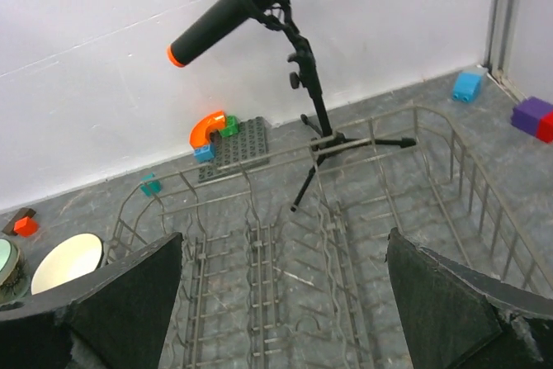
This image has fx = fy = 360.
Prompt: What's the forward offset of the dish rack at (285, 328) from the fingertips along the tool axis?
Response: Around 0.06 meters

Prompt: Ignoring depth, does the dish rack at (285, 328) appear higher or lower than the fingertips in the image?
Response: Lower

